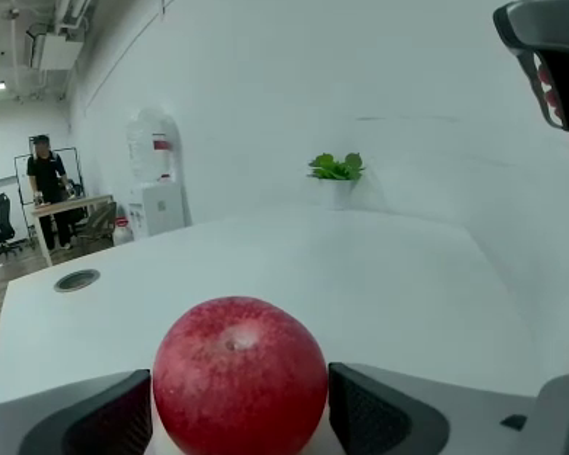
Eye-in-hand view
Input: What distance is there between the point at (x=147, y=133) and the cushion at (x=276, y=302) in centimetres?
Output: Cushion not found.
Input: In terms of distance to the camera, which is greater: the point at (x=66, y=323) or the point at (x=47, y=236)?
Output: The point at (x=47, y=236).
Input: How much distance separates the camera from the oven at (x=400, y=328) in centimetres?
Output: Not in this picture.
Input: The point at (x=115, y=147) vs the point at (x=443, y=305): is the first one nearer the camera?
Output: Nope.
